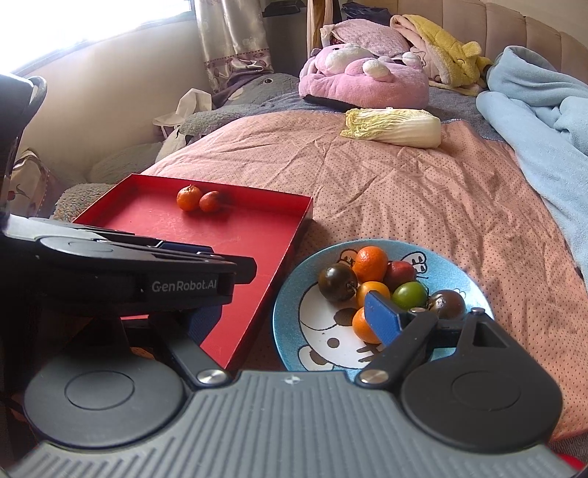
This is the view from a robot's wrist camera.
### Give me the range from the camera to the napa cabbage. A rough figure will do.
It's 481 millimetres away.

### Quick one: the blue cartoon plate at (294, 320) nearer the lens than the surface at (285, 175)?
yes

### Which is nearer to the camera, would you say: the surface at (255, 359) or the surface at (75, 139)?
The surface at (255, 359), it seems.

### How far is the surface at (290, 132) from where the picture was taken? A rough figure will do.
574 millimetres from the camera.

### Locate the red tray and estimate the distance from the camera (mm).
(235, 235), 334 millimetres

